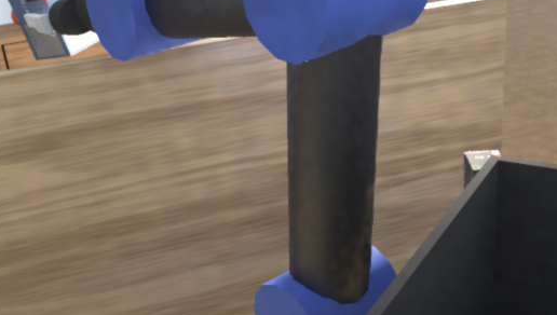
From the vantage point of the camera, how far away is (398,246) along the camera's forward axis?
3.930ft

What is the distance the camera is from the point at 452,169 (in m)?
1.175

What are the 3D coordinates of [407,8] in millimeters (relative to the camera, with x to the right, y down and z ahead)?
(104, -121, 635)

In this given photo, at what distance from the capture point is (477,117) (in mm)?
1153

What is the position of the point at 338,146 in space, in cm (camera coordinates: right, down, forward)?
(5.1, -1.0, 67.1)

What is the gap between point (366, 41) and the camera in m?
0.633

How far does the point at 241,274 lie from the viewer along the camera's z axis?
1.131 m

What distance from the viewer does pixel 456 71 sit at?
1.113 metres

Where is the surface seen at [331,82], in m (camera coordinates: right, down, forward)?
(0.044, -0.061, 0.643)

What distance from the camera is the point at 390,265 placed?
31.38 inches

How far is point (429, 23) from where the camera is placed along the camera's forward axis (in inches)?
42.17

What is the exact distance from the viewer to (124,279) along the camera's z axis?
3.539 ft
